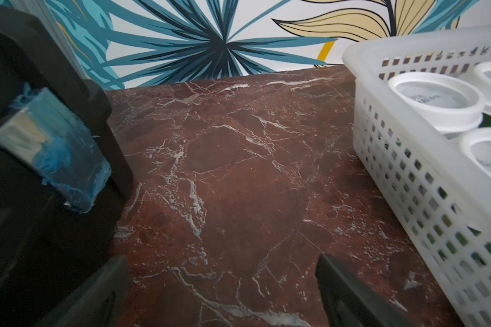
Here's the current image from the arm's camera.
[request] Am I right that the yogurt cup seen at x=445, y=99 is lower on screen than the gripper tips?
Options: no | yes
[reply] no
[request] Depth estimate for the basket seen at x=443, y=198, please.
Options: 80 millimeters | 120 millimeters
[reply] 120 millimeters
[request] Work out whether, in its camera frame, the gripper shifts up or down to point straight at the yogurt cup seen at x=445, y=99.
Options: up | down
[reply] up
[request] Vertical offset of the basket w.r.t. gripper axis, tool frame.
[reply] 9 millimeters up
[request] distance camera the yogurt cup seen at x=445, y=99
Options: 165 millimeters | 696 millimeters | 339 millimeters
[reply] 165 millimeters
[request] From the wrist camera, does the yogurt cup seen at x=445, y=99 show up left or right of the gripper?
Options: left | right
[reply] right
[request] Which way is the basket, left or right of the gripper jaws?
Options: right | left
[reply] right
